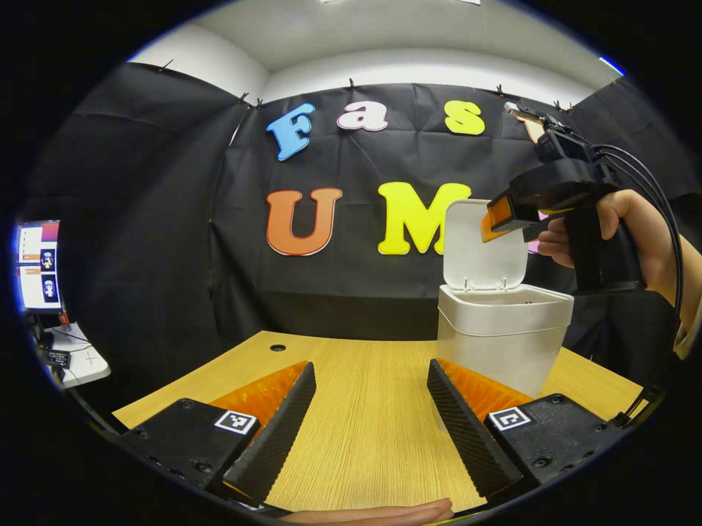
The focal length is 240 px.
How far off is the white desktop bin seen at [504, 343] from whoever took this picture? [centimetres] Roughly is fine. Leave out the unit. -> 21
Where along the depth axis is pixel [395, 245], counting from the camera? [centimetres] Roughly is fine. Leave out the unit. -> 74
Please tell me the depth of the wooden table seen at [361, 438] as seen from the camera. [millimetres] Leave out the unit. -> 270
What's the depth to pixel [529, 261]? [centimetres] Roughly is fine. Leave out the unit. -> 70
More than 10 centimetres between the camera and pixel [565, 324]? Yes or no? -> Yes.
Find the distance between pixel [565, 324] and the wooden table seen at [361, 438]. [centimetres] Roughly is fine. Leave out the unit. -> 36
